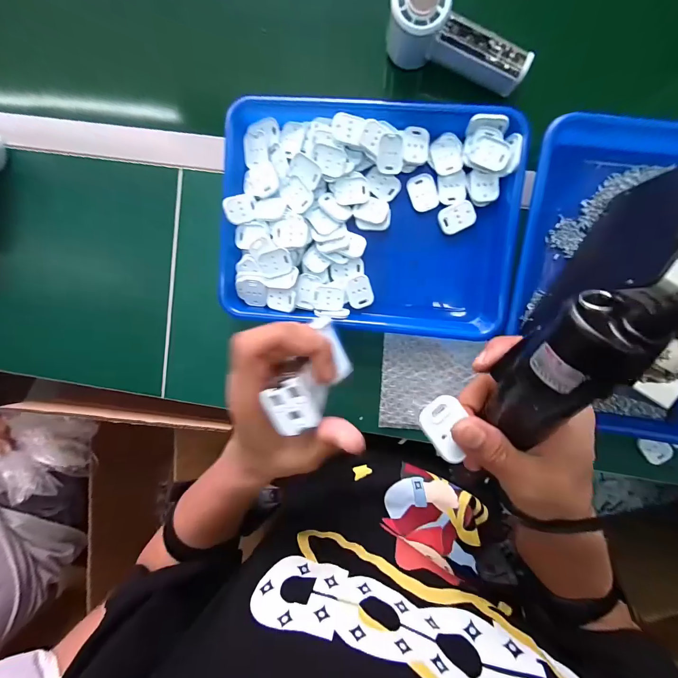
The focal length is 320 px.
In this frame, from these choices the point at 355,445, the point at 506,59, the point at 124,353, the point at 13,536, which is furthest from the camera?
the point at 124,353

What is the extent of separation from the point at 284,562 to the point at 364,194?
37.9 centimetres

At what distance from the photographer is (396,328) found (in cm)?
39.7

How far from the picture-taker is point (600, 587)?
255 millimetres

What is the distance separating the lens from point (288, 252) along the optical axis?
0.37 metres

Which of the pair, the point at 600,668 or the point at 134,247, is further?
the point at 134,247

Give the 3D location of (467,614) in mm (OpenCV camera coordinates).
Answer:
(97, 209, 244)

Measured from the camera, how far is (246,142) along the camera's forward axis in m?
0.38

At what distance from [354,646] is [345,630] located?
0.036 feet

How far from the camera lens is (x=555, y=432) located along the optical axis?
0.617ft

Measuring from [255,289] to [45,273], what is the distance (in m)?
0.48

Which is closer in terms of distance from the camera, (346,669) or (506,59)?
(346,669)

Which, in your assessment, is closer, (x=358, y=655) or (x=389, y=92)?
(x=358, y=655)

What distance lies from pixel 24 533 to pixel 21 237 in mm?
551

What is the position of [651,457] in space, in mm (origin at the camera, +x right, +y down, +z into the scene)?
(377, 143, 387)

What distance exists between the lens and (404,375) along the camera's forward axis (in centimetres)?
40.4

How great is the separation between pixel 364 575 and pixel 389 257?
319 mm

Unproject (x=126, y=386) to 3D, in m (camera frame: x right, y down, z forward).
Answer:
(-0.527, 0.118, 0.796)

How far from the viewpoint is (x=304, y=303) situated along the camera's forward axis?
0.39 meters

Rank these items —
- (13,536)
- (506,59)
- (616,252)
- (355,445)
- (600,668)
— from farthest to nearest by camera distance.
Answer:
(13,536), (506,59), (616,252), (600,668), (355,445)

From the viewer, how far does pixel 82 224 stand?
1.987 feet

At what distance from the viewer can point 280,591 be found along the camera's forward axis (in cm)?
24.2

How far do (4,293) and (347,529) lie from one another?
678 mm
